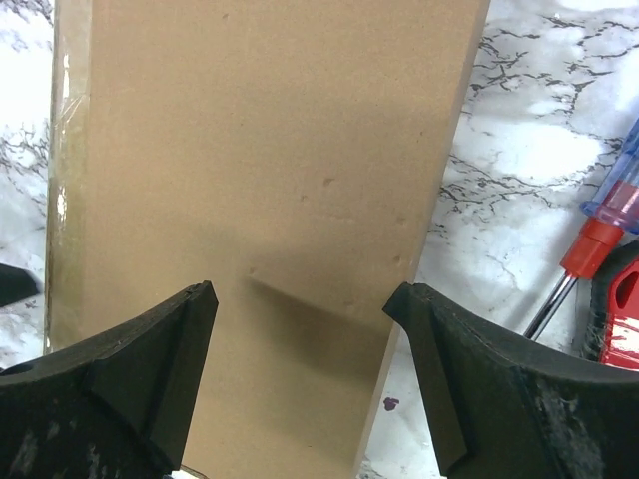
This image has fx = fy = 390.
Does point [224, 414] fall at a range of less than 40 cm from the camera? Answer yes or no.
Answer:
yes
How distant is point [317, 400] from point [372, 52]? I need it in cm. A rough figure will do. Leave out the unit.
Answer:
14
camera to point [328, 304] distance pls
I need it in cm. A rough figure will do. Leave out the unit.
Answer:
16
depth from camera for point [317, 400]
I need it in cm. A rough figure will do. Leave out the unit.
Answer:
16
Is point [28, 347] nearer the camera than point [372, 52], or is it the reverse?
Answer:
point [372, 52]
